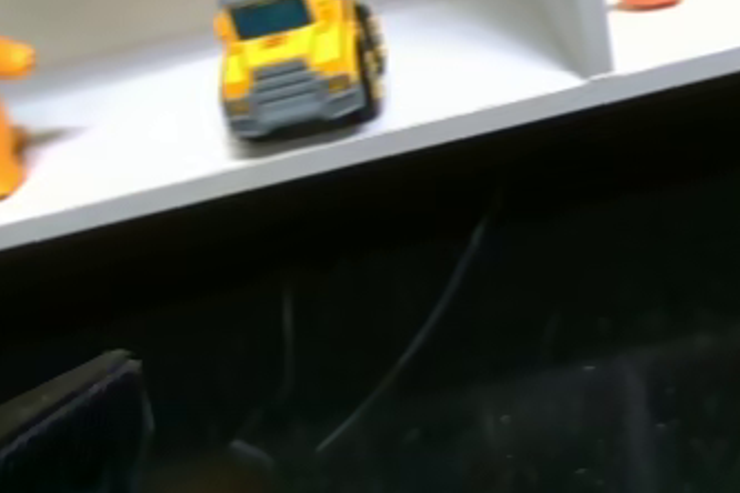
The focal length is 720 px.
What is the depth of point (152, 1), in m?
0.455
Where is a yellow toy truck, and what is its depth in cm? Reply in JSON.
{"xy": [301, 74], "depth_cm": 28.2}
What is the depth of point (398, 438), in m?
0.284
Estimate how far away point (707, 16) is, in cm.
31.9
